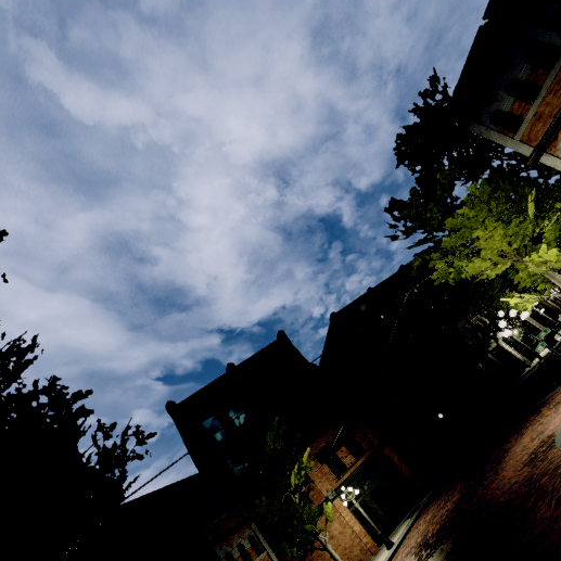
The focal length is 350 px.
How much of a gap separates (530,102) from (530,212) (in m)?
3.73

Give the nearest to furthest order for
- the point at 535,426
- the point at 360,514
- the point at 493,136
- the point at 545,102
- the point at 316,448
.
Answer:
the point at 545,102
the point at 493,136
the point at 535,426
the point at 360,514
the point at 316,448

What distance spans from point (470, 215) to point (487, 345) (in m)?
18.9

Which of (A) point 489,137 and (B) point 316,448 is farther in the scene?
(B) point 316,448

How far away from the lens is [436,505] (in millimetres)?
17165

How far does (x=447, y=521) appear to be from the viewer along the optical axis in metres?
13.4

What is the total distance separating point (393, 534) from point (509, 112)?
22.4 meters

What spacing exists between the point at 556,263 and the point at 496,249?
1948 mm

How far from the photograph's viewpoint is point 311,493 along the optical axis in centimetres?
2143

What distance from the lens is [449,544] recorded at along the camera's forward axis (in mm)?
11122

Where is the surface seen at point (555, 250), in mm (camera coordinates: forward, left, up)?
(10920, -8876, 964)

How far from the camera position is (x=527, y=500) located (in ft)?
28.9

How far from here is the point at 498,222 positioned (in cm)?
1260

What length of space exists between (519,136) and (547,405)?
1139 cm

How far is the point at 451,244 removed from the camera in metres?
14.0

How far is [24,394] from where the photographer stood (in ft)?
21.3

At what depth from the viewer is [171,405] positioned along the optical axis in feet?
79.4

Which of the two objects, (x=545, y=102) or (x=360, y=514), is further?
(x=360, y=514)

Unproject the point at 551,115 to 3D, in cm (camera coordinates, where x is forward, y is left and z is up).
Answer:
(1124, -883, 533)

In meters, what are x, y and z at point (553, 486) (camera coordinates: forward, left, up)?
(8.19, -6.90, -5.20)

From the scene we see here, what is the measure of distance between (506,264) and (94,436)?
618 inches

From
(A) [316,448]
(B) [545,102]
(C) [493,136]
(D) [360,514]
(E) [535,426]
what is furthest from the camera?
(A) [316,448]

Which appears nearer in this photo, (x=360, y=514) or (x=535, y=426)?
(x=535, y=426)
